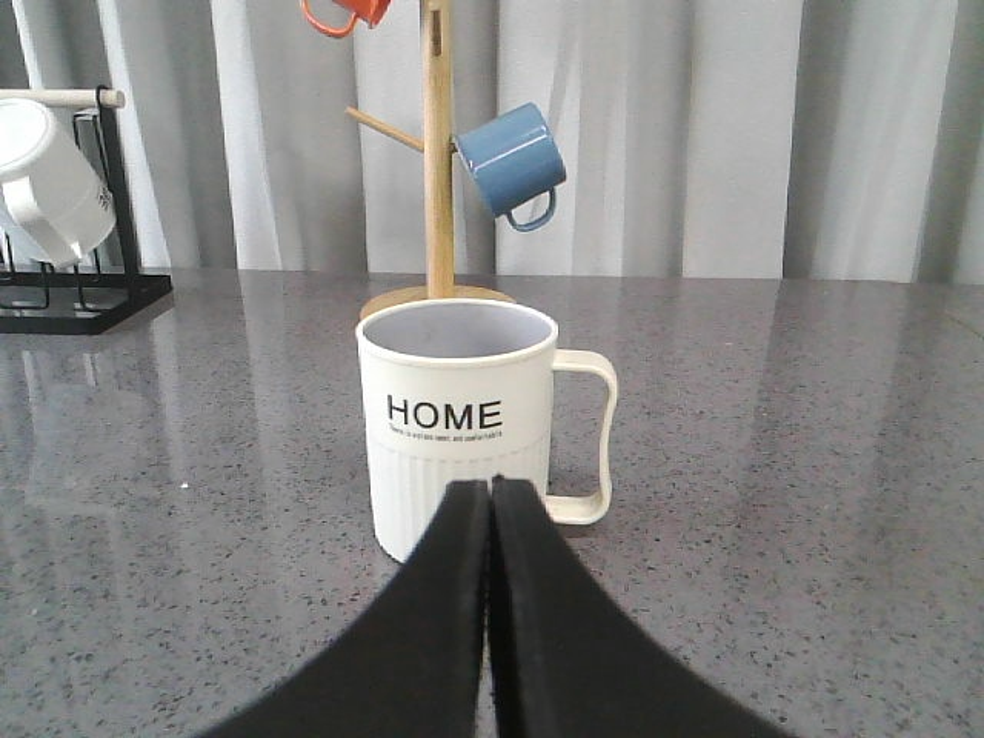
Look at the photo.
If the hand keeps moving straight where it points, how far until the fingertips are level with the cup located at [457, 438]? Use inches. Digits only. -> 6.2
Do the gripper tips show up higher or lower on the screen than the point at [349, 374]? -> lower
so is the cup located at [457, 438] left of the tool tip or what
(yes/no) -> yes
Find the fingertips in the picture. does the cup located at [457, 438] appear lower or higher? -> higher
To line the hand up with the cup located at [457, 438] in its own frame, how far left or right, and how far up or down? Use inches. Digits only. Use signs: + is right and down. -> [-0.6, 2.4]
